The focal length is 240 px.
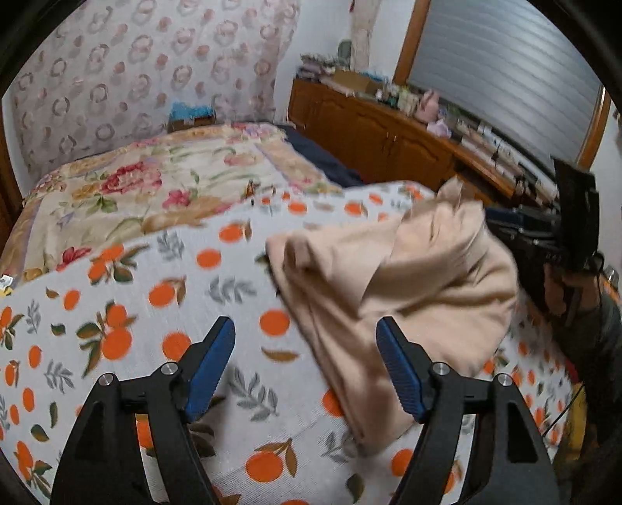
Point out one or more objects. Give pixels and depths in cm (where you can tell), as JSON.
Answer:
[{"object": "patterned curtain", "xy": [156, 66]}, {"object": "bed", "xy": [117, 311], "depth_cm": 12.7}, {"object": "beige garment", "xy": [408, 280], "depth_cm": 14.4}, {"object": "wooden sideboard", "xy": [389, 132], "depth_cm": 114.3}]

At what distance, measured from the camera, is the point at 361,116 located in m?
1.241

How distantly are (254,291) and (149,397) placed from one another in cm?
11.3

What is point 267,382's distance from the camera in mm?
126

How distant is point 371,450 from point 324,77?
6.219ft

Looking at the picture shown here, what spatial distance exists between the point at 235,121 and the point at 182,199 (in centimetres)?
130.1

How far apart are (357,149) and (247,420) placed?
1.533 meters

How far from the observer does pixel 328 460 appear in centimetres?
10.1

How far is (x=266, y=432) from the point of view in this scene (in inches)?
4.20

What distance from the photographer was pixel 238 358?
0.132 meters

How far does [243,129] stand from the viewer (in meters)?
1.033

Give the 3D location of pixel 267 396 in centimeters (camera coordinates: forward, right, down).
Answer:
(12.1, -2.1, 7.7)

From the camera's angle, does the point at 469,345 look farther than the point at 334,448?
Yes

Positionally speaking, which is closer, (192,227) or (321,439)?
(321,439)

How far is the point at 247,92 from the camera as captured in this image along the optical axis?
142.7 centimetres

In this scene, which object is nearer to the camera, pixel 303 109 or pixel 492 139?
pixel 492 139

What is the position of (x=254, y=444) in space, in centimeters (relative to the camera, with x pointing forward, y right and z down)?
(10.1, -2.7, 9.9)

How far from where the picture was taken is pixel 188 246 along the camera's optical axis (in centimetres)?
17.7
